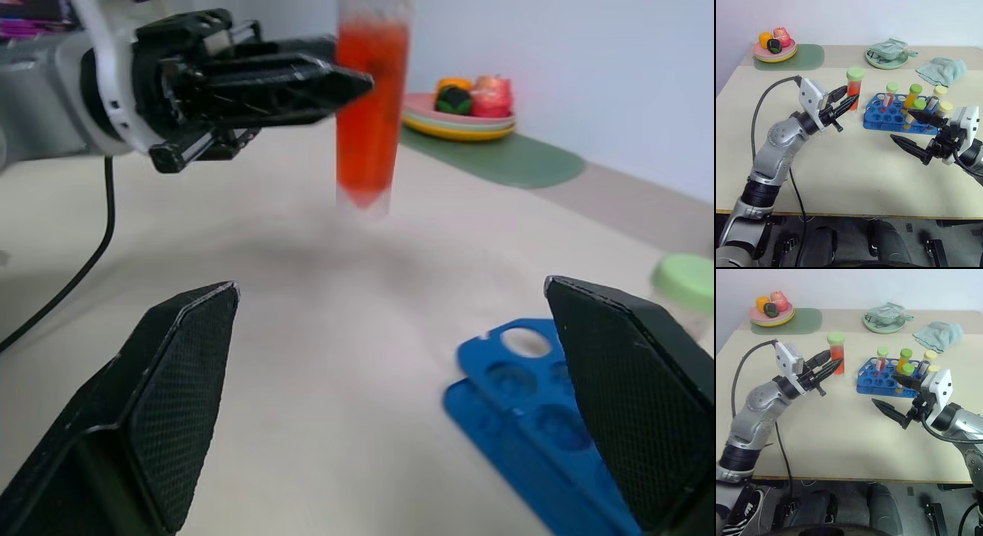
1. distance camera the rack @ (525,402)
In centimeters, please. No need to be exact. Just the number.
22
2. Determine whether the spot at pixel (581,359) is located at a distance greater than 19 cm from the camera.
no
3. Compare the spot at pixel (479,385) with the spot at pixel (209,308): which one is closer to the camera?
spot at pixel (209,308)
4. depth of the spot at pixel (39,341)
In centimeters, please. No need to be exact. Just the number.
30
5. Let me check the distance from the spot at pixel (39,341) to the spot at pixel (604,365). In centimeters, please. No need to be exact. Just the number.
34
